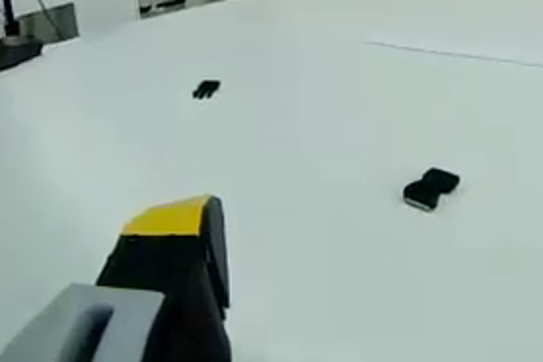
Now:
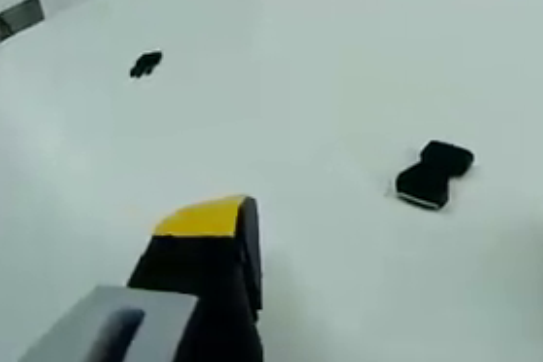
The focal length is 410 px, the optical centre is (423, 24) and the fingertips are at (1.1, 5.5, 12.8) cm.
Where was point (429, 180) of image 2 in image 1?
[426, 191]
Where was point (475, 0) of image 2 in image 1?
[483, 74]
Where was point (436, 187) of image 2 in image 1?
[431, 197]
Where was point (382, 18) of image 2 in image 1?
[404, 81]
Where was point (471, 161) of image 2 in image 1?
[457, 183]
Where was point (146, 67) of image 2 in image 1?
[207, 91]
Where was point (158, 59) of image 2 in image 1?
[217, 86]
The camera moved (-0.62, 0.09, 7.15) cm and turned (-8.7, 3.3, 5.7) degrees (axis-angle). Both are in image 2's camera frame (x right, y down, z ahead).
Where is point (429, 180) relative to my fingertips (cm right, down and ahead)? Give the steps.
Same point in image 1: (426, 191)
Lens distortion: too large to triangulate
Depth ≈ 14.6 cm
Right of the camera ≈ 0.2 cm
Down from the camera ≈ 5.8 cm
From the fingertips = (right, down, depth) − fingertips = (0.2, 5.8, 14.6) − (1.1, 5.5, 12.8) = (-0.9, 0.3, 1.8) cm
Would closing now pinch that exact spot? no
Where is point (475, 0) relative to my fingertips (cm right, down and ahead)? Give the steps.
Same point in image 1: (483, 74)
Lens distortion: small
With the camera's turn undone = (483, 74) rotated by (8.7, -3.3, -5.7) degrees = (460, 7)
Disparity in x = 460 − 475 = -15 px
Pixels from centre = 460 − 423 = 37 px
Depth = (focal length × move right − pixels from centre × move ahead) ÷ disparity = (410 × (-0.62) − 37 × 7.15) ÷ (-15) = (-254.2 − 264.55) ÷ (-15) = -518.75 ÷ (-15) = 34.6 cm
Right of the camera = (x − centre x) × depth ÷ focal length = (475 − 423) × 34.6 ÷ 410 = 4.4 cm
Down from the camera = (y − centre y) × depth ÷ focal length = (0 − 24) × 34.6 ÷ 410 = -2.0 cm
From the fingertips = (right, down, depth) − fingertips = (4.4, -2.0, 34.6) − (1.1, 5.5, 12.8) = (3.3, -7.5, 21.8) cm
Would closing now pinch that exact spot? no
